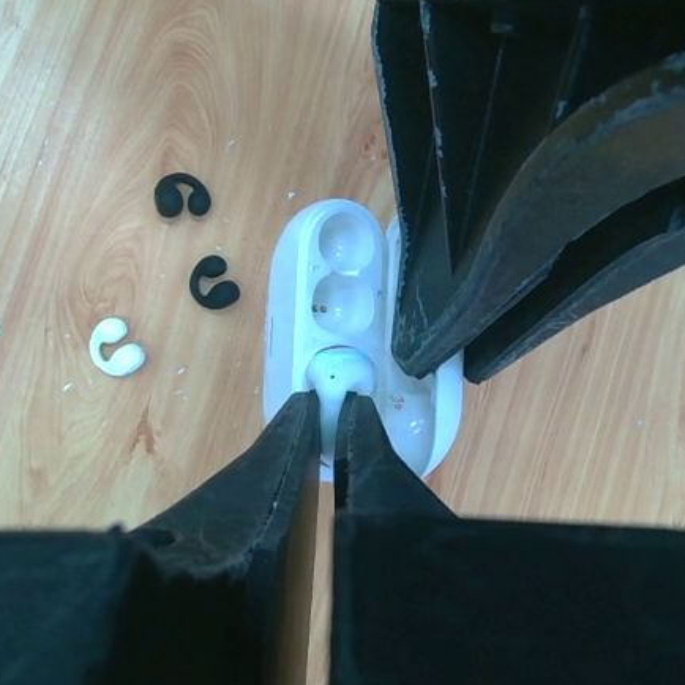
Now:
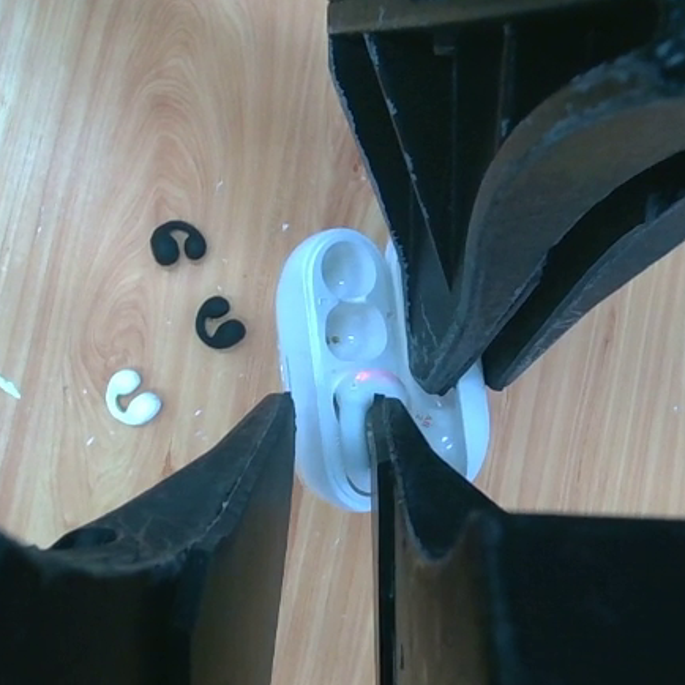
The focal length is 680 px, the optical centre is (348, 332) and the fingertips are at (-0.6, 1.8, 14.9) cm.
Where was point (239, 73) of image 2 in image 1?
[263, 34]
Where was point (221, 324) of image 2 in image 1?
[216, 284]
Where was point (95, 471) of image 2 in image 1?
[68, 418]
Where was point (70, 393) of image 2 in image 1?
[52, 335]
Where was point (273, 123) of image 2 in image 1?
[291, 91]
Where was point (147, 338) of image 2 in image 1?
[138, 289]
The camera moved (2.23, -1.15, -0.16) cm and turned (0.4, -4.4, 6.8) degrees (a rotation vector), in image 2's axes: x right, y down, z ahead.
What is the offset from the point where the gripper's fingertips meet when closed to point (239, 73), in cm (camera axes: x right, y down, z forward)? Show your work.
Same point in image 1: (263, 34)
Lens distortion: small
Without the rotation = (263, 34) rotated by (-0.4, 4.4, -6.8) degrees = (282, 51)
Disparity in x = 282 - 239 = 43 px
Pixels from centre = 282 - 348 = -66 px
Depth = (focal length · move right - pixels from centre · move ahead) / disparity = (680 · 2.23 - (-66) · (-0.16)) / 43 = (1516.4 - 10.56) / 43 = 1505.84 / 43 = 35.0 cm
Right of the camera = (x - centre x) · depth / focal length = (239 - 348) · 35.0 / 680 = -5.6 cm
Down from the camera = (y - centre y) · depth / focal length = (73 - 332) · 35.0 / 680 = -13.3 cm
From the fingertips = (right, down, depth) - fingertips = (-5.6, -13.3, 35.0) - (-0.6, 1.8, 14.9) = (-5.0, -15.1, 20.1) cm
Between the fingers? no
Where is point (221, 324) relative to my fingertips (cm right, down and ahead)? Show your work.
Same point in image 1: (216, 284)
Lens distortion: small
Without the rotation = (216, 284) rotated by (-0.4, 4.4, -6.8) degrees = (265, 302)
Disparity in x = 265 - 221 = 44 px
Pixels from centre = 265 - 348 = -83 px
Depth = (focal length · move right - pixels from centre · move ahead) / disparity = (680 · 2.23 - (-83) · (-0.16)) / 44 = (1516.4 - 13.28) / 44 = 1503.12 / 44 = 34.2 cm
Right of the camera = (x - centre x) · depth / focal length = (221 - 348) · 34.2 / 680 = -6.4 cm
Down from the camera = (y - centre y) · depth / focal length = (324 - 332) · 34.2 / 680 = -0.4 cm
From the fingertips = (right, down, depth) - fingertips = (-6.4, -0.4, 34.2) - (-0.6, 1.8, 14.9) = (-5.8, -2.2, 19.3) cm
Between the fingers? no
